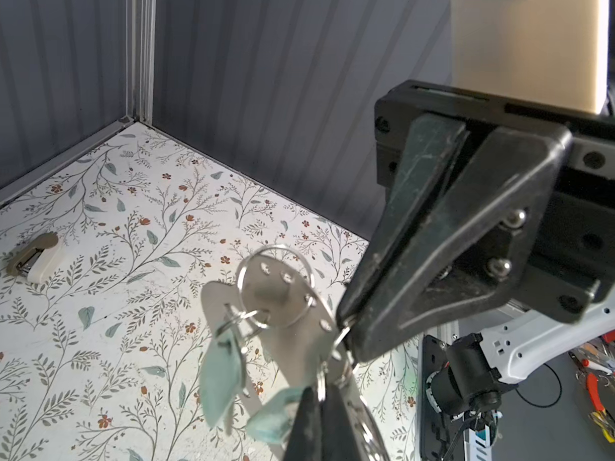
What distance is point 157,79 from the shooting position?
29.10 inches

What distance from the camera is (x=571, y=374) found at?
28.08 inches

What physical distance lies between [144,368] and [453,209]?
0.474 m

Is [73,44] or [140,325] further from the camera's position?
[73,44]

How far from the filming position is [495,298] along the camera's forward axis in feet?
0.417

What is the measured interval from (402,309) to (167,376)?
450mm

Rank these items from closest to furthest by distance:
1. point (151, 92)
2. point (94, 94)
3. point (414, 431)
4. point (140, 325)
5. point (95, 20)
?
point (140, 325)
point (414, 431)
point (95, 20)
point (94, 94)
point (151, 92)

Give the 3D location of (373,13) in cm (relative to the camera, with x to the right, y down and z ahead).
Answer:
(10.8, -33.3, 53.5)

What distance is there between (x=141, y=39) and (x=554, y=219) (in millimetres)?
781

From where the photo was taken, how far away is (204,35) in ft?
2.116

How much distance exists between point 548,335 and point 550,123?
0.412 m

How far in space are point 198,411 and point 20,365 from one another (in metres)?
0.212

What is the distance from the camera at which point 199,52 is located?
66.9 centimetres

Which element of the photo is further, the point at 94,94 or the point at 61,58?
the point at 94,94

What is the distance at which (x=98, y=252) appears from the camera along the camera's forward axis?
53.3cm

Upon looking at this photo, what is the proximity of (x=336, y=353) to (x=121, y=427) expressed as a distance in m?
0.427

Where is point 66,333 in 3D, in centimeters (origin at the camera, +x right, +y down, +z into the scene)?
(-31.0, 12.3, 45.2)

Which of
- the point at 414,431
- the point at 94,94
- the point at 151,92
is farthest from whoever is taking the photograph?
the point at 151,92

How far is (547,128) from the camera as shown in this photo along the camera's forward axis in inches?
4.02

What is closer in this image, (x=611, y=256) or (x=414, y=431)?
(x=611, y=256)

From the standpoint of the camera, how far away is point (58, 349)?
439mm

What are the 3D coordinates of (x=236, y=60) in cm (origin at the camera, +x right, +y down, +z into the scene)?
(-13.8, -31.3, 65.5)

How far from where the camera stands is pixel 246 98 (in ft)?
2.289
